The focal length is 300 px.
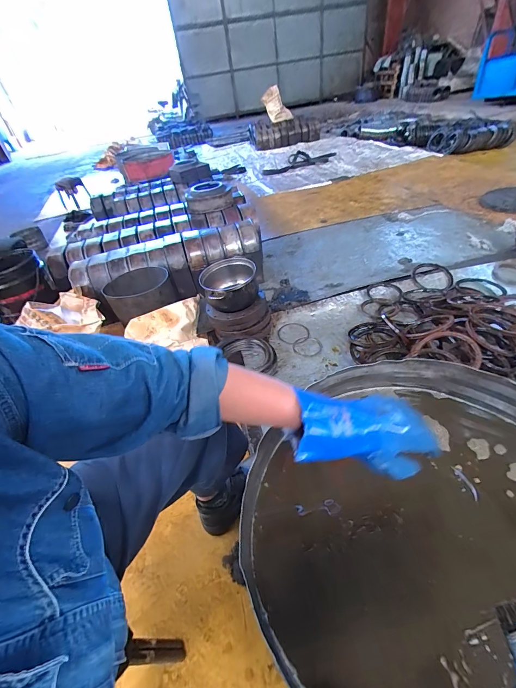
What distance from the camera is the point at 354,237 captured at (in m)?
1.794

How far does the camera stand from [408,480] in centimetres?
52.8

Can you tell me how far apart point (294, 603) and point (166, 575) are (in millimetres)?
425

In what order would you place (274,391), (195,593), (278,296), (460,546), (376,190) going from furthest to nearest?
1. (376,190)
2. (278,296)
3. (195,593)
4. (460,546)
5. (274,391)

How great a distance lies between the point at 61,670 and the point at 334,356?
1.020 metres

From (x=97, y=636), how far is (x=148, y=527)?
255mm

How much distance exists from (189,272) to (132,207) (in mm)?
1395

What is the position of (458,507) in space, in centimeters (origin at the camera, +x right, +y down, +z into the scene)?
(32.0, 26.0, 48.4)

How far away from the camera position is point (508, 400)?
0.556 m

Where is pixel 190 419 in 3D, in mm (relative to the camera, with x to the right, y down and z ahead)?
(-77, 85, 344)

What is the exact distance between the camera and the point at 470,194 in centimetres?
212.4

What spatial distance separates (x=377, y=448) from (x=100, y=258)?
1590 mm

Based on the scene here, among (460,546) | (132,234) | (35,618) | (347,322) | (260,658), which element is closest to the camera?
(35,618)

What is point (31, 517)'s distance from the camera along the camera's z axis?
0.245 metres

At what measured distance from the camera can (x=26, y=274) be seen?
5.320 feet

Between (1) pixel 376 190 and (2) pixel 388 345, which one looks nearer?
(2) pixel 388 345

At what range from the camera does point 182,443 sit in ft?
1.582

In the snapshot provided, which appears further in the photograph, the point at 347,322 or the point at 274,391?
the point at 347,322

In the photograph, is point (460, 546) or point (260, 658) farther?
point (260, 658)

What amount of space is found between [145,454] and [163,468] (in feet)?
0.121

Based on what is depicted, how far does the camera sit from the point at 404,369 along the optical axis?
615mm

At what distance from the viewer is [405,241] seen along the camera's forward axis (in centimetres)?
169.2

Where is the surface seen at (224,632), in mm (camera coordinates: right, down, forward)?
(-69, 599, 630)
